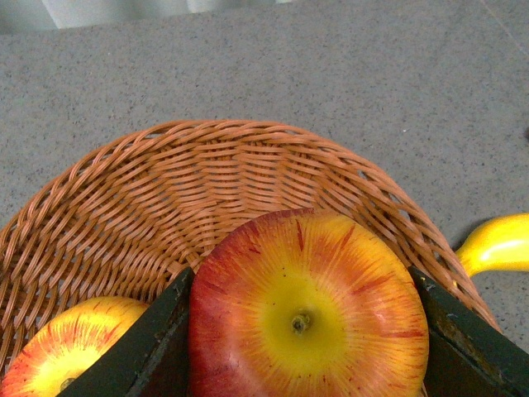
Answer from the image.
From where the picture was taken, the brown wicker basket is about 20.9 centimeters away.
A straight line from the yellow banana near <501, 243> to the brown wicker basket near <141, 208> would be 22.8 centimeters long.
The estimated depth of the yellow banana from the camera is 20.6 centimeters.
